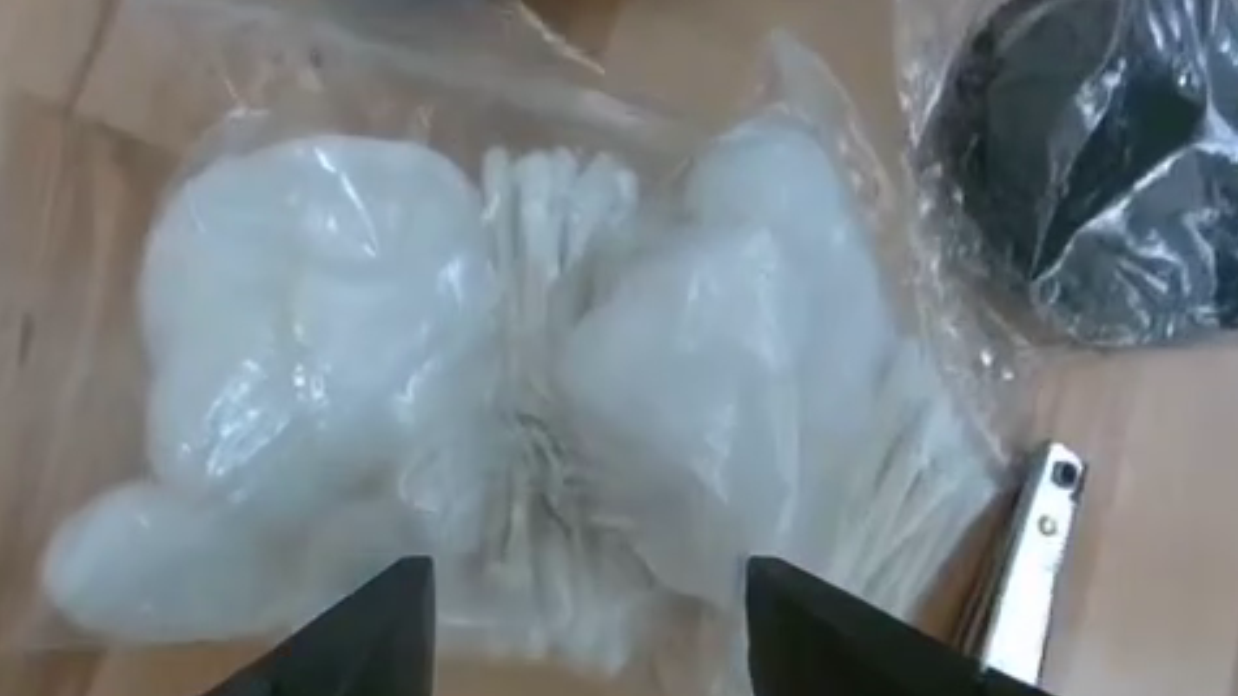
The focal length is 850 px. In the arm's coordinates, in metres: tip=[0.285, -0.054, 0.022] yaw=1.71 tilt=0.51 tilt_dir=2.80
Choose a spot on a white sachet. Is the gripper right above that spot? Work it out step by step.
White sachet: at (522, 415)
Where the gripper would land: (562, 583)
Gap right in the image ≈ -0.008 m
Gap up in the image ≈ 0.024 m
Image right, in the arm's axes = (cos(yaw), sin(yaw)) = (cos(1.71), sin(1.71)) = (-0.139, 0.990)
Image up, in the arm's axes = (-sin(yaw), cos(yaw)) = (-0.990, -0.139)
Move = gap right × image right + gap up × image up = -0.008 × (-0.139, 0.990) + 0.024 × (-0.990, -0.139) = (-0.023, -0.011) m
Goal = tip + move = (0.285, -0.054) + (-0.023, -0.011) = (0.262, -0.065) m
Distance to move = √((-0.023)² + (-0.011)²) = 0.025 m
Lined up (within 0.02 m)? 0.025 ≥ 0.02, so no
